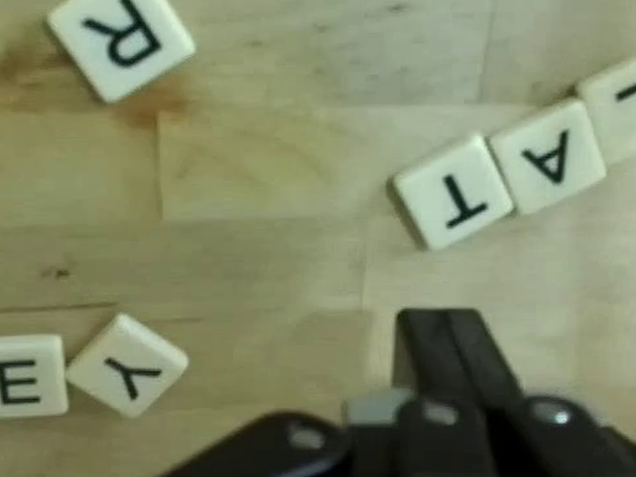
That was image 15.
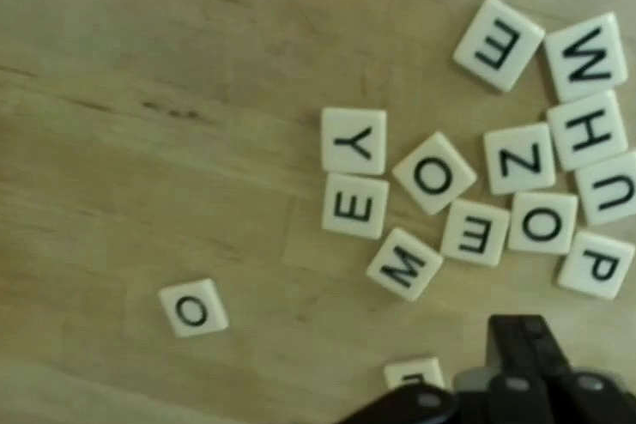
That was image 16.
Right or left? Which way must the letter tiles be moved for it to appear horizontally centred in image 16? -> left
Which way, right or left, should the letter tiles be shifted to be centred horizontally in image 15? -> right
